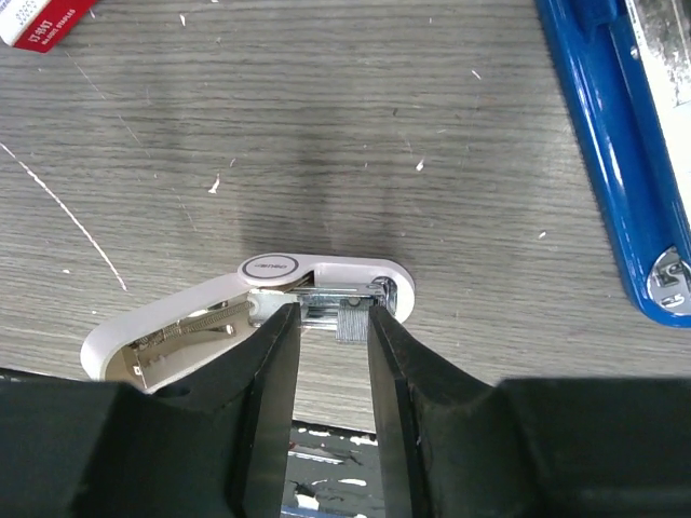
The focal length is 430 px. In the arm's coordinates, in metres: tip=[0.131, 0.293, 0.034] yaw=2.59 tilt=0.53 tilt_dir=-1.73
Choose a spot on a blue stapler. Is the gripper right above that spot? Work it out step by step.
Blue stapler: pixel (620, 51)
Where the gripper would land: (339, 302)
Offset right in the picture ~ 0.075 m
Offset up in the picture ~ 0.082 m
Picture right, in the arm's axes = (cos(yaw), sin(yaw)) = (cos(2.59), sin(2.59)) = (-0.852, 0.524)
Picture up, in the arm's axes = (-sin(yaw), cos(yaw)) = (-0.524, -0.852)
Move = offset right * picture right + offset up * picture up = 0.075 * (-0.852, 0.524) + 0.082 * (-0.524, -0.852) = (-0.107, -0.031) m
Goal = tip + move = (0.131, 0.293) + (-0.107, -0.031) = (0.024, 0.262) m
Distance to move = sqrt((-0.107)**2 + (-0.031)**2) = 0.111 m
Lined up (within 0.02 m)? 0.111 >= 0.02, so no
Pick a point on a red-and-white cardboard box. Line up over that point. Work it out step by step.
Red-and-white cardboard box: pixel (32, 24)
Where the gripper would land: (339, 302)
Offset right in the picture ~ -0.101 m
Offset up in the picture ~ 0.094 m
Picture right, in the arm's axes = (cos(yaw), sin(yaw)) = (cos(2.59), sin(2.59)) = (-0.852, 0.524)
Picture up, in the arm's axes = (-sin(yaw), cos(yaw)) = (-0.524, -0.852)
Move = offset right * picture right + offset up * picture up = -0.101 * (-0.852, 0.524) + 0.094 * (-0.524, -0.852) = (0.037, -0.133) m
Goal = tip + move = (0.131, 0.293) + (0.037, -0.133) = (0.168, 0.160) m
Distance to move = sqrt(0.037**2 + (-0.133)**2) = 0.138 m
Lined up before moving (within 0.02 m)? 0.138 >= 0.02, so no
